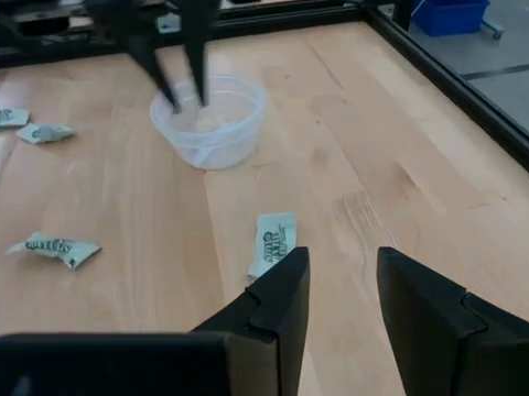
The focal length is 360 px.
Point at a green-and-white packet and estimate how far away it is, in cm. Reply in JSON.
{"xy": [71, 251], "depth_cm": 27.5}
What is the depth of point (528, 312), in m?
0.246
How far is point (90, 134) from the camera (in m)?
0.385
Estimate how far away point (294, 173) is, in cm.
34.3
